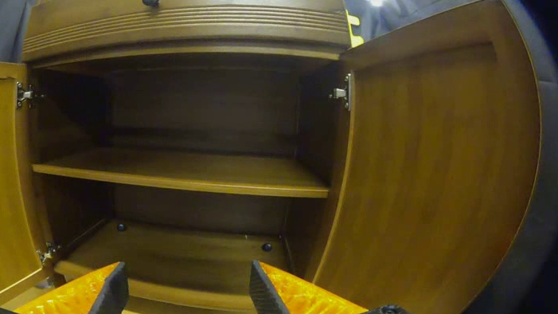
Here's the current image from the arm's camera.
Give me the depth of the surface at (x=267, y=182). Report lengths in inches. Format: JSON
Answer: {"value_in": 15.0}
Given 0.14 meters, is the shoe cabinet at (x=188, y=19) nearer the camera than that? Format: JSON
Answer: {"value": false}
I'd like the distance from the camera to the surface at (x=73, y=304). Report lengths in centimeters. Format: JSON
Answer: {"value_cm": 6.5}
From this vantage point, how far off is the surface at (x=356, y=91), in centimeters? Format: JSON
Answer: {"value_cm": 31.4}
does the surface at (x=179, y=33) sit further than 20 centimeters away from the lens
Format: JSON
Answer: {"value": true}
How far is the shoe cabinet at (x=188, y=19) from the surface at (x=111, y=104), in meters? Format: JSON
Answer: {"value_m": 0.445}
